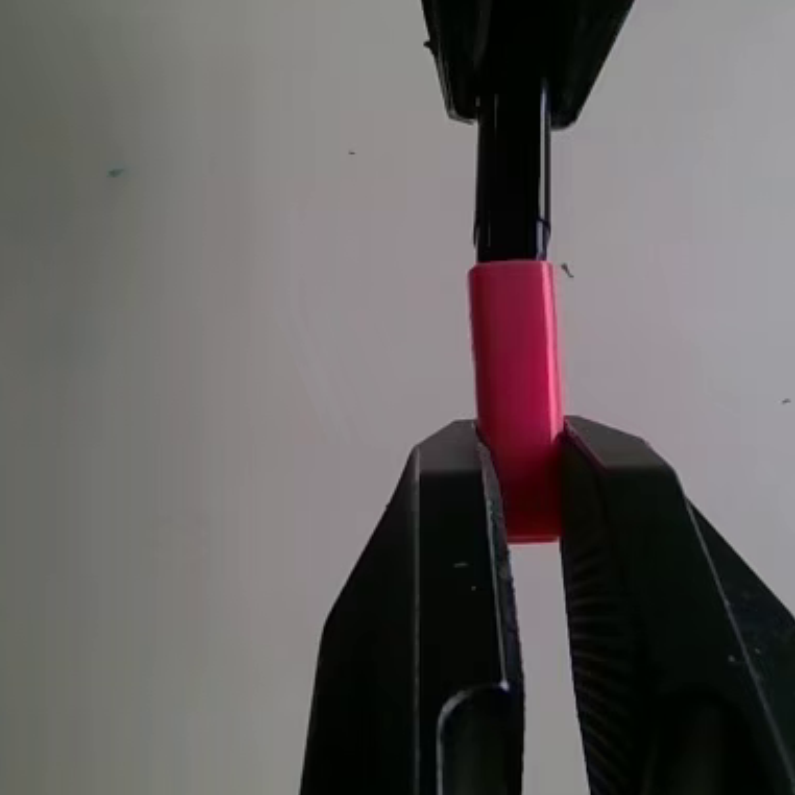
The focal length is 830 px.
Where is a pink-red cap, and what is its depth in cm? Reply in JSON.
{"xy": [516, 387], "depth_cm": 9.7}
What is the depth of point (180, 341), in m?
0.159
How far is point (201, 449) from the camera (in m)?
0.150
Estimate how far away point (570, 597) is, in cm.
8.6
